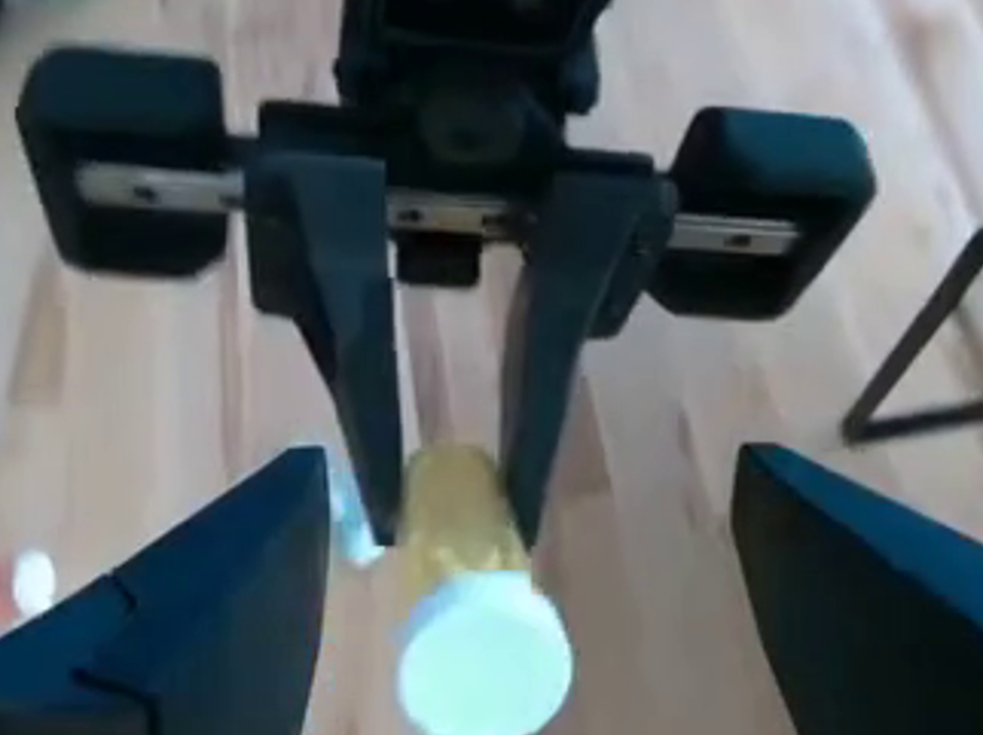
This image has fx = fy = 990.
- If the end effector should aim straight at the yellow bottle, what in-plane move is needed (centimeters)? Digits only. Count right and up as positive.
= -0.7, -3.0
